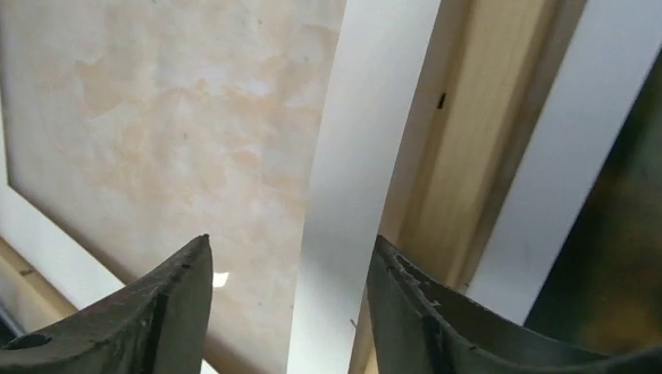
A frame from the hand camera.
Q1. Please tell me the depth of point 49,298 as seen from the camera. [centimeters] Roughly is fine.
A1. 31 cm

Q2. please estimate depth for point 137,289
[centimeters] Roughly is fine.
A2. 10 cm

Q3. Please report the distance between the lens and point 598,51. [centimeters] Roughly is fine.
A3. 11 cm

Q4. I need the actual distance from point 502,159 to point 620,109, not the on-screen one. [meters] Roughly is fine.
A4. 0.03 m

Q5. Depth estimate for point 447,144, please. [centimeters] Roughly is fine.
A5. 13 cm

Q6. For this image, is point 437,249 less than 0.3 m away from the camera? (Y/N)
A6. Y

